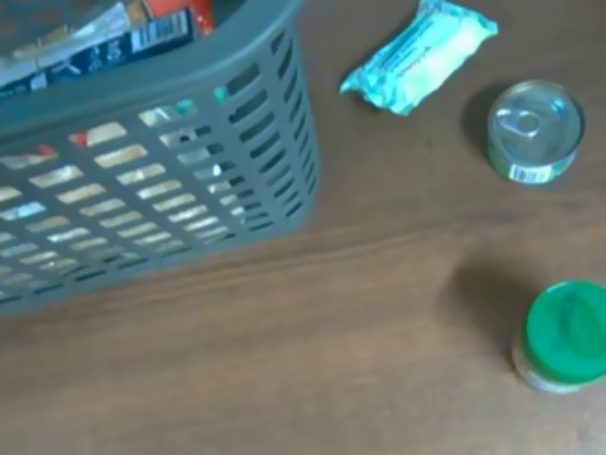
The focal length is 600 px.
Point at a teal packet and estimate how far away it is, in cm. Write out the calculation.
Position in the image: (420, 54)
Edge pixels: (396, 35), (443, 82)
Size in the image = √((443 − 396)² + (82 − 35)²) = 66 px
True size ≈ 6.0 cm
Distance from the camera = focal length × true size / size in the image = 600 × 6.0 / 66 = 54.5 cm
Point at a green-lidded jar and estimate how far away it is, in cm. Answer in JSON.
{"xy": [577, 333], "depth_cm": 38.3}
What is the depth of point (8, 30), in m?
0.512
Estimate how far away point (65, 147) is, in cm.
27.7
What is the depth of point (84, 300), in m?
0.527
